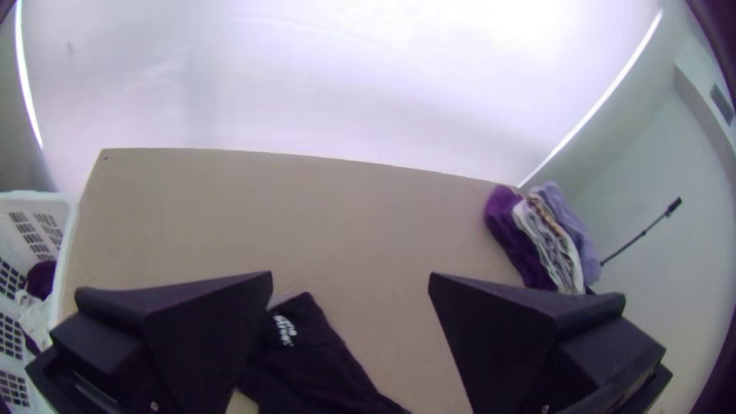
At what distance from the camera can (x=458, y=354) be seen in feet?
0.26

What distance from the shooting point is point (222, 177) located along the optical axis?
41.5 cm

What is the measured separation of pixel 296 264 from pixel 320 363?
5.91 inches

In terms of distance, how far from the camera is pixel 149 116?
0.43 metres

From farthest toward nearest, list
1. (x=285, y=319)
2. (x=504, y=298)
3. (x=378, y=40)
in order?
(x=378, y=40) → (x=285, y=319) → (x=504, y=298)

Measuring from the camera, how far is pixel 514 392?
0.161 feet

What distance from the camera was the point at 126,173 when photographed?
0.34 m

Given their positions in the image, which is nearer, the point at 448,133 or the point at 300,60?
the point at 300,60

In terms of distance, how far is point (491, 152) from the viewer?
0.83 meters

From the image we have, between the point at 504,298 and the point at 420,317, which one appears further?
the point at 420,317

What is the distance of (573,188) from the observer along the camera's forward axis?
0.99 m

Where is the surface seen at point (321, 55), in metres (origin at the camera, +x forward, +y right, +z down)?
(0.449, -0.054, -0.305)

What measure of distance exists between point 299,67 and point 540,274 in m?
0.73

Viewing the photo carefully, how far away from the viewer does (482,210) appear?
64.9 cm

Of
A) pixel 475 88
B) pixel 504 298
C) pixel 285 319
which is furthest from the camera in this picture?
pixel 475 88

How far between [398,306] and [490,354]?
1.171 ft

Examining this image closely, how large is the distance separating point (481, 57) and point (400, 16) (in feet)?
0.79

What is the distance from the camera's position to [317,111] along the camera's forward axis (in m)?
0.56

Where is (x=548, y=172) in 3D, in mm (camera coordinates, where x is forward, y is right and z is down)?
(982, 940, -186)

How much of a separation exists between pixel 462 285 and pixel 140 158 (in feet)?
1.72

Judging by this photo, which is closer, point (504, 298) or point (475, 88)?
point (504, 298)

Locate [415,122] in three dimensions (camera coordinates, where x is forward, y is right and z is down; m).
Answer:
(0.651, 0.172, -0.235)

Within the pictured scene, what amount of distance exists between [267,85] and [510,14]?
57.5 centimetres
